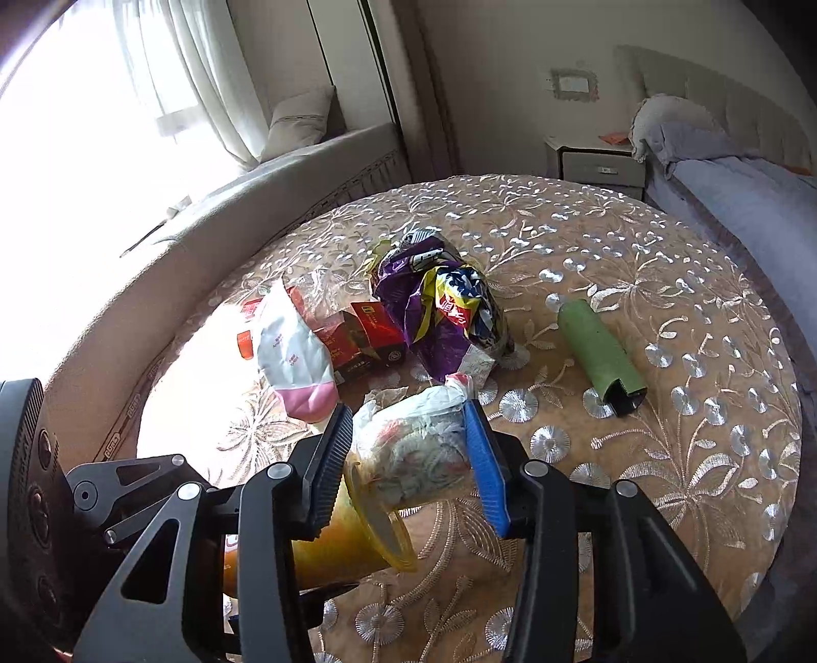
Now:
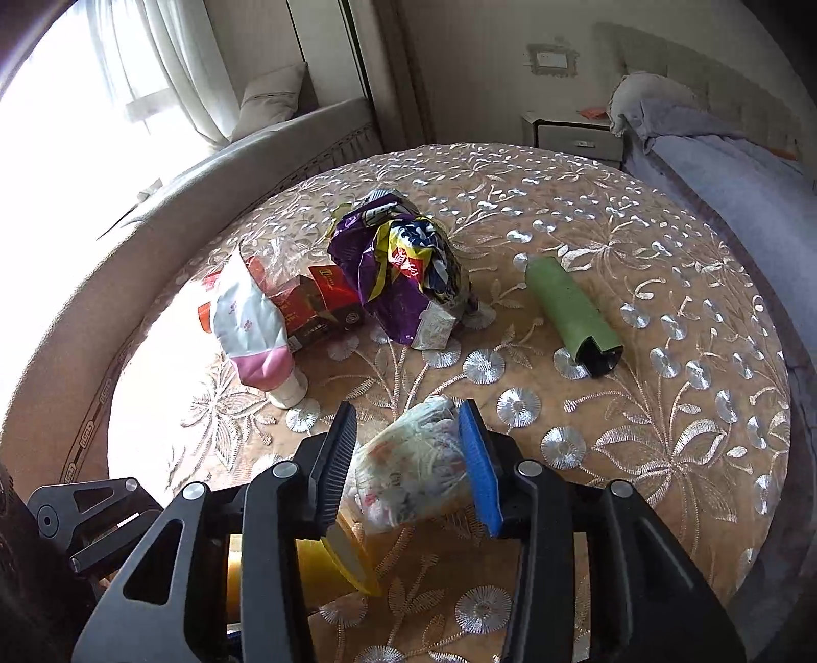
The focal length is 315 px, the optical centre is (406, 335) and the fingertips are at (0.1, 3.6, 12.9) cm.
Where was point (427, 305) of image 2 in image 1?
[468, 348]
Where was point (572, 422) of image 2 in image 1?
[598, 459]
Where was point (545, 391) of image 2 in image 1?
[574, 430]
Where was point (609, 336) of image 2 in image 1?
[634, 377]
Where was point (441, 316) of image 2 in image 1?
[481, 358]
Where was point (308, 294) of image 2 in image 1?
[350, 330]
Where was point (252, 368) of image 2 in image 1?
[298, 402]
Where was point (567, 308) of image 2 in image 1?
[596, 350]
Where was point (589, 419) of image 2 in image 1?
[614, 456]
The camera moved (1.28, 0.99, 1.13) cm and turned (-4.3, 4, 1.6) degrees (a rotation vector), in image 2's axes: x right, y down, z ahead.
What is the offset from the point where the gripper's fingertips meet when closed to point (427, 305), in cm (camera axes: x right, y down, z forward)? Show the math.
Same point in image 1: (468, 348)
Lens distortion: too large to triangulate
Depth by eye ~ 18.1 cm
Right of the camera = (x - centre x) * depth / focal length = (427 - 406) * 18.1 / 315 = 1.2 cm
Down from the camera = (y - centre y) * depth / focal length = (305 - 335) * 18.1 / 315 = -1.7 cm
Offset = (right, down, depth) - fingertips = (1.2, -1.7, 18.1) - (0.1, 3.6, 12.9) = (1.1, -5.3, 5.2) cm
Between the fingers? no
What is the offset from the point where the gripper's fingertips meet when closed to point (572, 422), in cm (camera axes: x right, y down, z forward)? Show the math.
Same point in image 1: (598, 459)
Lens distortion: too large to triangulate
Depth by eye ~ 14.7 cm
Right of the camera ~ 8.8 cm
Down from the camera ~ 4.7 cm
Offset = (right, down, depth) - fingertips = (8.8, 4.7, 14.7) - (0.1, 3.6, 12.9) = (8.7, 1.1, 1.8) cm
Between the fingers? no
